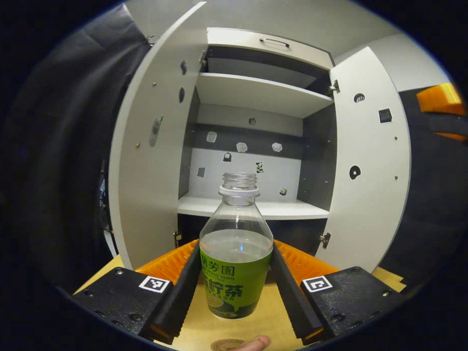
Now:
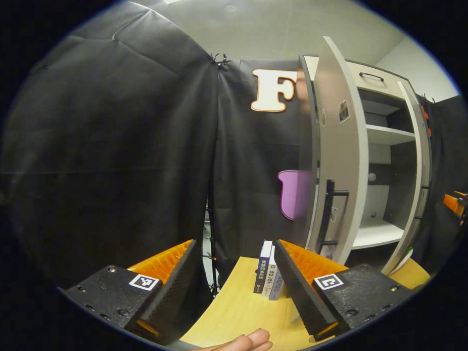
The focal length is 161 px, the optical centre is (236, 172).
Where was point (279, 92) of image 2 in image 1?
hidden
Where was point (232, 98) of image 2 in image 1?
hidden
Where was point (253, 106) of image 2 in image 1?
hidden
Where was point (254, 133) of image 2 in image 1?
hidden
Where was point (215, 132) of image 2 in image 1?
[121, 100]
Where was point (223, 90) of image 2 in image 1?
hidden
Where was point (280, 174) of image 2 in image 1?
hidden
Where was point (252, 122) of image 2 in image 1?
hidden
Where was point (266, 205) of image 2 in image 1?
hidden
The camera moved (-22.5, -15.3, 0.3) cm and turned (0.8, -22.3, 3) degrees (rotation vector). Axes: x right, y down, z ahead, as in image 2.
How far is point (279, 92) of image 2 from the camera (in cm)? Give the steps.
Match in image 1: hidden, so can't triangulate
Estimated depth ≈ 70.5 cm
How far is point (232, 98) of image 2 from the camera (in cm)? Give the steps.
Match in image 1: hidden, so can't triangulate
Estimated depth ≈ 78.4 cm
